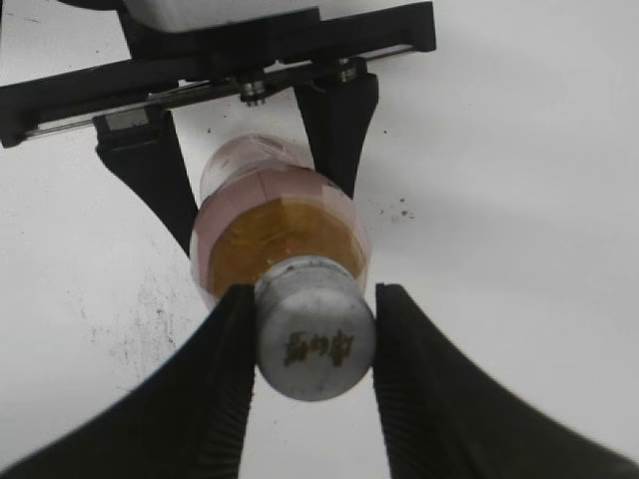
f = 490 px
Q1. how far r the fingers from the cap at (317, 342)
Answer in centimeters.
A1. 0.8 cm

